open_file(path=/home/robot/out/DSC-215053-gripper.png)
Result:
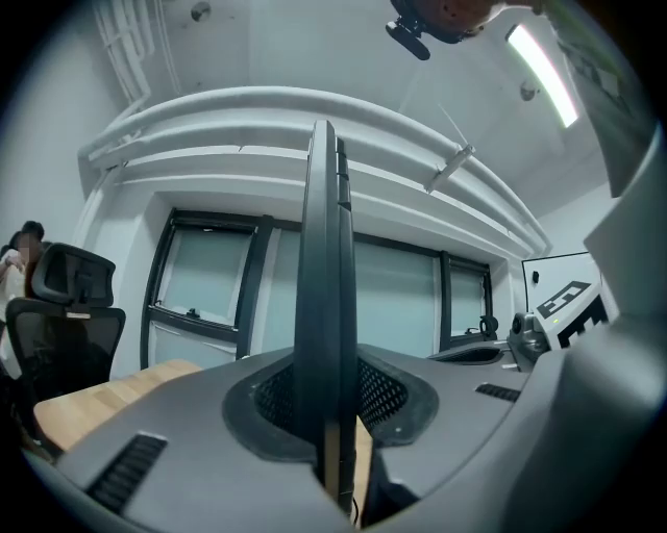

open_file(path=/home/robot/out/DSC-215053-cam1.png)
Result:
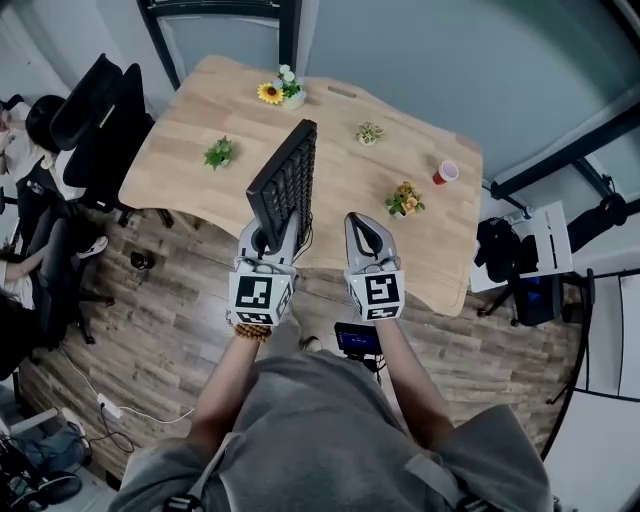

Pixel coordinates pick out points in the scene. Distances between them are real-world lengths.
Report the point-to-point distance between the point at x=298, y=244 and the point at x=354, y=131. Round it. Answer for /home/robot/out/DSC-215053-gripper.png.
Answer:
86 cm
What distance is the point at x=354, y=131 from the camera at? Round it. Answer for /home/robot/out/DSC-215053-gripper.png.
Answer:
68 cm
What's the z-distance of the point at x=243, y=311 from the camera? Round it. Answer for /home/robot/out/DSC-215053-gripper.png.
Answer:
94 cm
